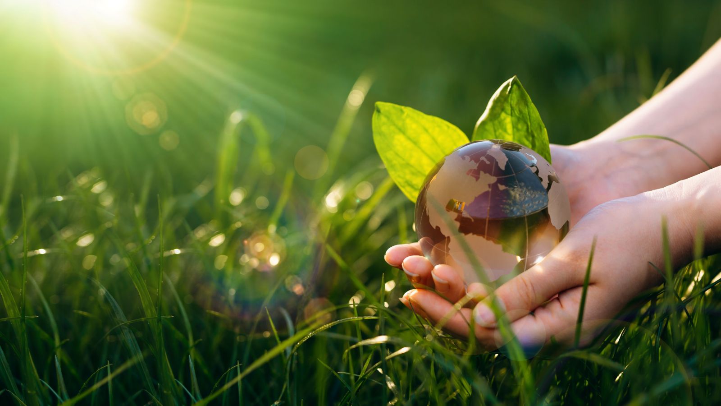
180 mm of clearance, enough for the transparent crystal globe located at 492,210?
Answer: yes
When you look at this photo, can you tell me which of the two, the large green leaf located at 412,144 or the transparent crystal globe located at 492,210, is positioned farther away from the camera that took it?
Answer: the large green leaf
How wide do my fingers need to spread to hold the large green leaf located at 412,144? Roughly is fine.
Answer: roughly 43 mm
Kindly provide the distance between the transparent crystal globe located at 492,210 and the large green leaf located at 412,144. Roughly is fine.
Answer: roughly 83 mm
